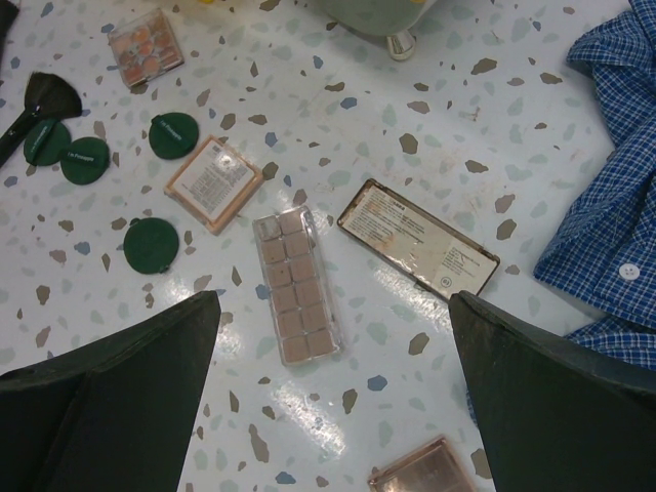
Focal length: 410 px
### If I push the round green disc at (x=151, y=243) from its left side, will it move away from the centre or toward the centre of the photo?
toward the centre

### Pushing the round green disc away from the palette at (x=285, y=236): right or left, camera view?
left

